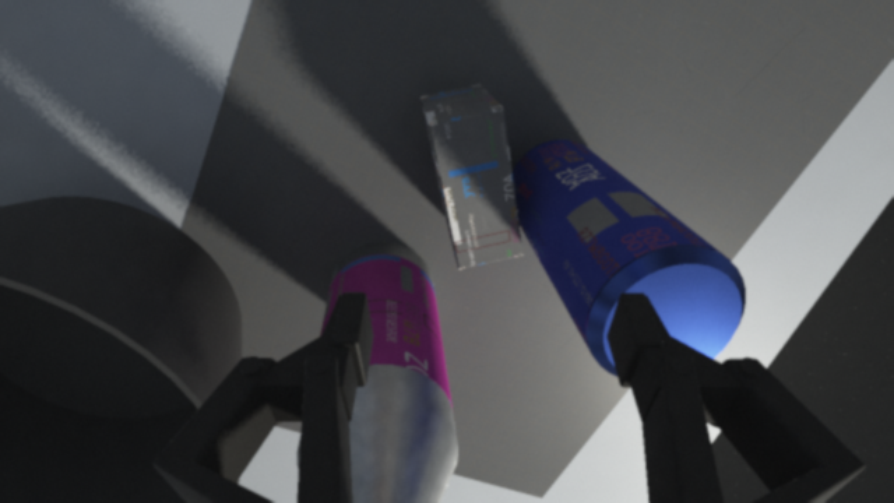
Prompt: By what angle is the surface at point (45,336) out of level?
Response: 0°

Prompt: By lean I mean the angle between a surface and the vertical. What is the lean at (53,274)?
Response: 12°

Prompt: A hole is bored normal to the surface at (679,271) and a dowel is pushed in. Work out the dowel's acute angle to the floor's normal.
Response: 2°

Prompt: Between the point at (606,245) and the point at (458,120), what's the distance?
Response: 0.08 m

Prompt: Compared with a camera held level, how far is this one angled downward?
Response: 63°

